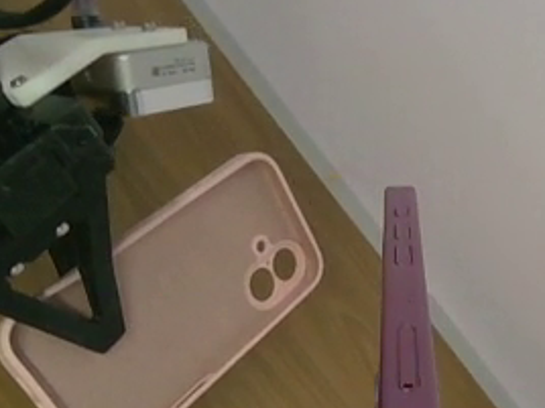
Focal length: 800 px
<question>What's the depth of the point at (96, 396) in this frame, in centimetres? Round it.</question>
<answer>33 cm</answer>
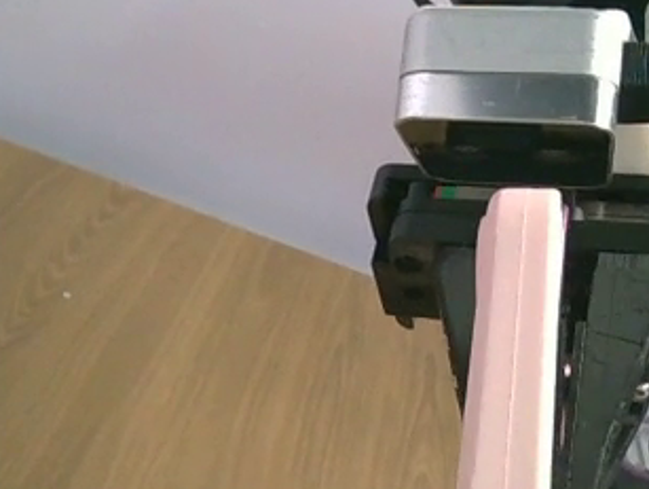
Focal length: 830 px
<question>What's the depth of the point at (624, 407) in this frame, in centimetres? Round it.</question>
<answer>18 cm</answer>
